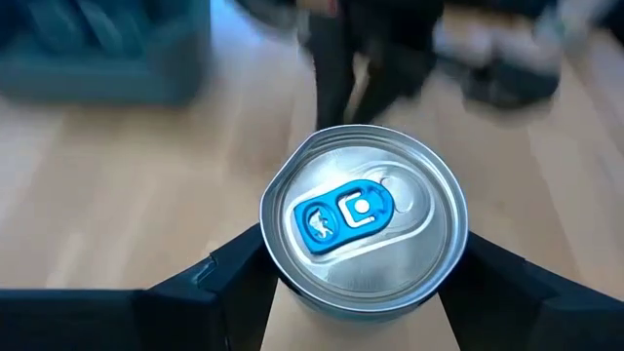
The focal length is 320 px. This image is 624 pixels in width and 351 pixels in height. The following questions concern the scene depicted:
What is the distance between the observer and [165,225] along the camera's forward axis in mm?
217

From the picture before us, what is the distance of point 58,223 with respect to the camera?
21.0 cm

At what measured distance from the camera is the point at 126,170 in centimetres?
23.6

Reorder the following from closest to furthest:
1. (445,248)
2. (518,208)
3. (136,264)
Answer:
(445,248)
(136,264)
(518,208)

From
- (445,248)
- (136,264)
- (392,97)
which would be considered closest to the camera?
(445,248)

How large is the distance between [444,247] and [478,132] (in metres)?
0.253

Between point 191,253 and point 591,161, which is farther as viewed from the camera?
point 591,161

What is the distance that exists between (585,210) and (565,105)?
12.7 centimetres

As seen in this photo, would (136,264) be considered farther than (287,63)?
No

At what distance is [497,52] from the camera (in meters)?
0.153

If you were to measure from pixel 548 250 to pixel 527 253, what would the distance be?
0.72 inches

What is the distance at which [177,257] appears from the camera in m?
0.207

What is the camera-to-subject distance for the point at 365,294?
0.076 metres

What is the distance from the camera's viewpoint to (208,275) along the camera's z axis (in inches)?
2.60

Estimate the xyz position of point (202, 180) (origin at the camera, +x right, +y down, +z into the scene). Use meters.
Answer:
(-0.085, 0.002, 0.238)

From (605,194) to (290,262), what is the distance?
321mm

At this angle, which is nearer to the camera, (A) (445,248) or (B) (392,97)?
(A) (445,248)

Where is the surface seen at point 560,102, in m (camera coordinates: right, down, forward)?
(0.256, -0.079, 0.326)

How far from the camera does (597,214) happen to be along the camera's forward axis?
0.848 feet

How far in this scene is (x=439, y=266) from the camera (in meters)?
0.077

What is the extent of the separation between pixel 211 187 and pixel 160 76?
0.330 ft

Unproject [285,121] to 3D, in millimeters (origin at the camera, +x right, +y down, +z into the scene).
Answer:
(-26, -50, 276)

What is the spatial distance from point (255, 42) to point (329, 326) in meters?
0.277
